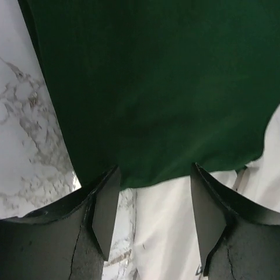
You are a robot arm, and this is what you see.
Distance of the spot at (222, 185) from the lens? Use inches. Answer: Close to 4.0 inches.
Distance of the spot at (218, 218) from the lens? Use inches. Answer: Close to 3.1 inches.
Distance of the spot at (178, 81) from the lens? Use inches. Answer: Close to 6.2 inches.
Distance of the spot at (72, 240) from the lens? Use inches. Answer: Close to 2.6 inches.
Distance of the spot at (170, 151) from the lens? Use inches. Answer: Close to 7.0 inches.
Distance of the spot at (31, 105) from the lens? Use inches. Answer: Close to 5.0 inches.
